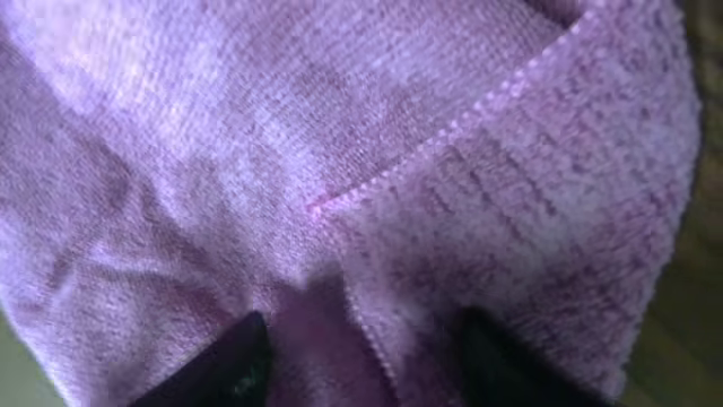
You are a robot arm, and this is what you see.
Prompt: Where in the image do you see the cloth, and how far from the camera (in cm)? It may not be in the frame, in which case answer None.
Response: (340, 147), 9cm

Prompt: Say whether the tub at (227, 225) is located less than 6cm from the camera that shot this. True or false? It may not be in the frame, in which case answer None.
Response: None

